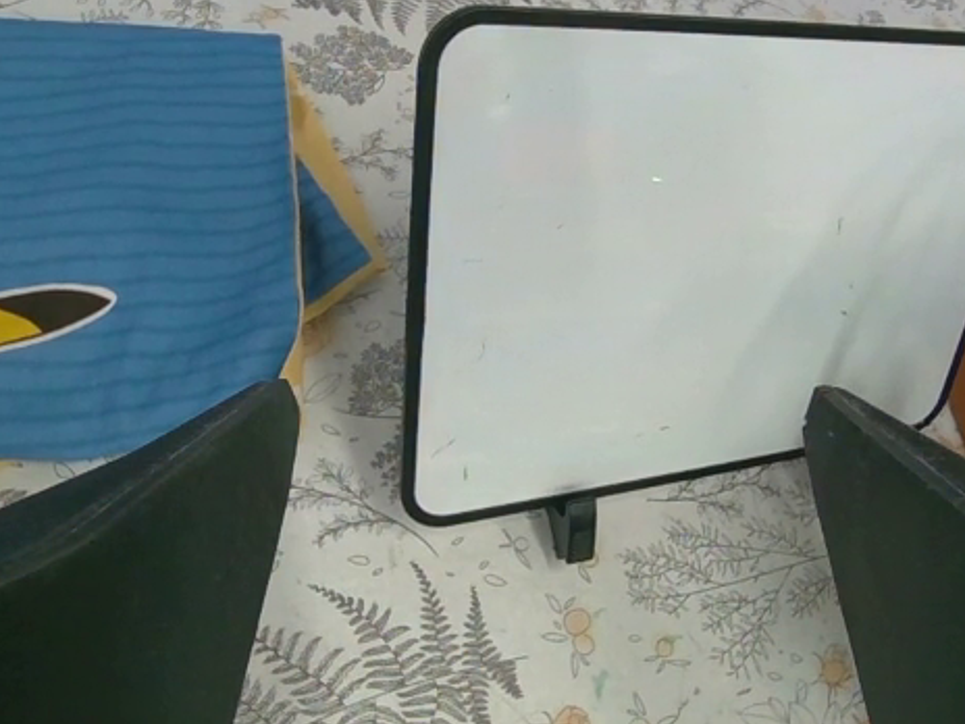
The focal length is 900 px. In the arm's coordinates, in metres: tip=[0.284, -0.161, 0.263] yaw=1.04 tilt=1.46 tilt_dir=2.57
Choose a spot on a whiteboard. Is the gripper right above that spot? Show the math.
Whiteboard: pixel (714, 194)
Spot straight below the gripper: (340, 676)
Gap right in the image ≈ 0.104 m
Gap up in the image ≈ 0.161 m
Image right, in the arm's axes = (cos(yaw), sin(yaw)) = (cos(1.04), sin(1.04)) = (0.506, 0.862)
Image up, in the arm's axes = (-sin(yaw), cos(yaw)) = (-0.862, 0.506)
Move = gap right × image right + gap up × image up = 0.104 × (0.506, 0.862) + 0.161 × (-0.862, 0.506) = (-0.086, 0.171) m
New position = tip + move = (0.284, -0.161) + (-0.086, 0.171) = (0.198, 0.010) m
Length of the move = √((-0.086)² + 0.171²) = 0.191 m
Lined up (within 0.02 m)? 0.191 ≥ 0.02, so no
